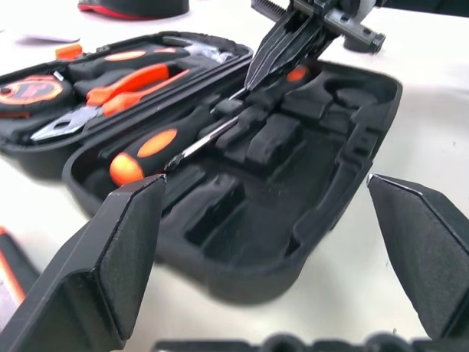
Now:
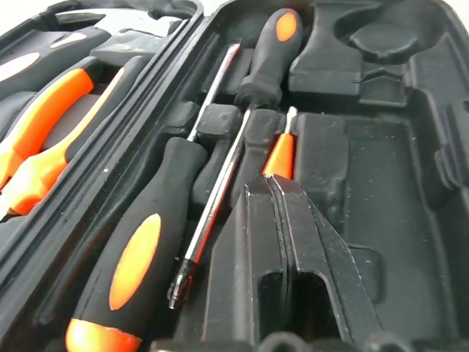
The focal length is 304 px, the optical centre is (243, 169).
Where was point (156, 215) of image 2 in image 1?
[175, 130]
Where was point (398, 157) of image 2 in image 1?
[327, 155]
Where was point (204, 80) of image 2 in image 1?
[234, 90]
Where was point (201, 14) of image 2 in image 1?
[249, 56]
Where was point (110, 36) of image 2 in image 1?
[189, 55]
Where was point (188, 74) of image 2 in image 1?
[225, 83]
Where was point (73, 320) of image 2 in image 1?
[117, 156]
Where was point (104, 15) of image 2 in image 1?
[191, 44]
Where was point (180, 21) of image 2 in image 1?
[233, 57]
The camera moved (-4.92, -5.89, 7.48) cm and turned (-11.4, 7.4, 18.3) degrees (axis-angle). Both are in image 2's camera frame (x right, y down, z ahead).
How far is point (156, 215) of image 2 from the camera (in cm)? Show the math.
In image 1: (175, 130)
Lens distortion: small
With the camera's turn undone = (175, 130) rotated by (11.4, -7.4, -18.3) degrees = (109, 96)
Parallax in y = 96 - 215 = -119 px
Pixels from centre = 96 - 169 = -73 px
Depth = (focal length · move down - pixels from centre · move ahead) / parallax = (304 · (-5.89) - (-73) · 7.48) / (-119) = (-1790.56 - (-546.04)) / (-119) = -1244.52 / (-119) = 10.5 cm
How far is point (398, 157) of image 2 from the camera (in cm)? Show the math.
In image 1: (327, 155)
Lens distortion: small
With the camera's turn undone = (327, 155) rotated by (11.4, -7.4, -18.3) degrees = (270, 75)
Parallax in x = 270 - 398 = -128 px
Pixels from centre = 270 - 243 = 27 px
Depth = (focal length · move right - pixels from centre · move ahead) / parallax = (304 · (-4.92) - 27 · 7.48) / (-128) = (-1495.68 - 201.96) / (-128) = -1697.64 / (-128) = 13.3 cm
